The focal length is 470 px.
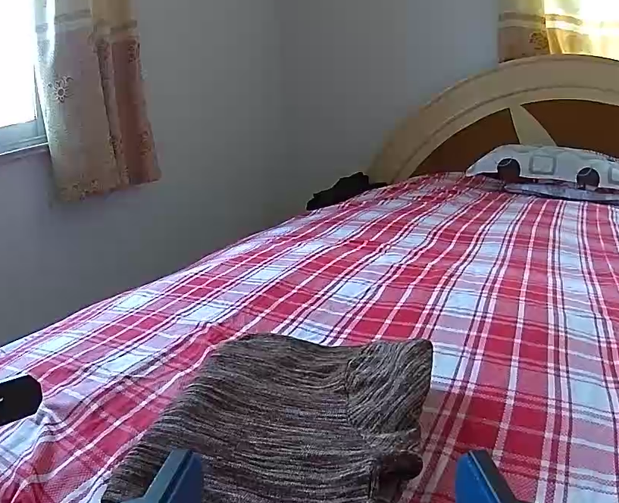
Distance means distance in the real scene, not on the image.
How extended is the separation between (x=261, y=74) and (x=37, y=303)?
4.736 feet

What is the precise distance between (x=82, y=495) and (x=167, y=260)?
59.37 inches

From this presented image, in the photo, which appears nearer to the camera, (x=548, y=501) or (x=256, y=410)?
(x=548, y=501)

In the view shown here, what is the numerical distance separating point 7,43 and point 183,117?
77.2 cm

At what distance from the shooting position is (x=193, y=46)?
1.755 meters

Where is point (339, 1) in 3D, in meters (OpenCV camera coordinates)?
(0.131, -1.217, 2.017)

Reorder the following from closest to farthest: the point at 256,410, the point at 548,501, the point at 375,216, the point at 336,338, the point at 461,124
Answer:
the point at 548,501 → the point at 256,410 → the point at 336,338 → the point at 375,216 → the point at 461,124

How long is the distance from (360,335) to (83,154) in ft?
3.789

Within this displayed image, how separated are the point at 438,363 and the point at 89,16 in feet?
4.722

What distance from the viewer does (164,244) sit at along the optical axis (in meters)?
1.733

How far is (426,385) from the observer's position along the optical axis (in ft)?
1.151

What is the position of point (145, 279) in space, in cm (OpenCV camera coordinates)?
(-61.4, 9.1, 166.6)

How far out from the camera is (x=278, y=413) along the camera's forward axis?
35.1 cm

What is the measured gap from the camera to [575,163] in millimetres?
1362

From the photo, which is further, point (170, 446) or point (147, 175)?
point (147, 175)

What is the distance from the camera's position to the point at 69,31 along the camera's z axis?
1196mm

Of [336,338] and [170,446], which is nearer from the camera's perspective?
[170,446]

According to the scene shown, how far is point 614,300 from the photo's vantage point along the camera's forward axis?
23.45 inches

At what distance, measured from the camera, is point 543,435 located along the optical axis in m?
0.337

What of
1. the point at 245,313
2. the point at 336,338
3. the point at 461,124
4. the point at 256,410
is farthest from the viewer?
the point at 461,124

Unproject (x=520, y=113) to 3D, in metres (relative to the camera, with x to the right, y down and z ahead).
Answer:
(0.830, -0.588, 1.691)

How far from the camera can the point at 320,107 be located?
2211mm

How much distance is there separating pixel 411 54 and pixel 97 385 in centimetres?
191.5
